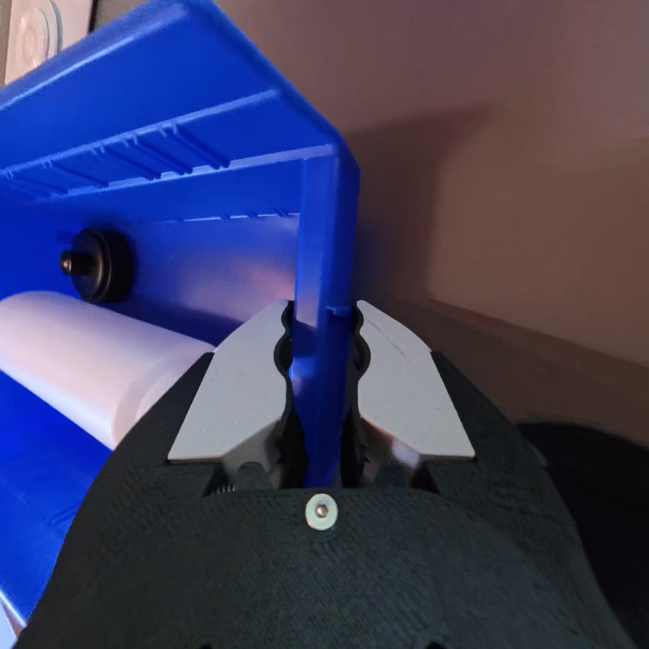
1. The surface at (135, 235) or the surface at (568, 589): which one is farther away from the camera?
The surface at (135, 235).
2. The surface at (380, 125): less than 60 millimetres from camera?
No.
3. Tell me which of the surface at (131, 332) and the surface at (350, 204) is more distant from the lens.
The surface at (131, 332).
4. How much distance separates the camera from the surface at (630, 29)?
101 millimetres.
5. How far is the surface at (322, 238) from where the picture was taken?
107 millimetres.
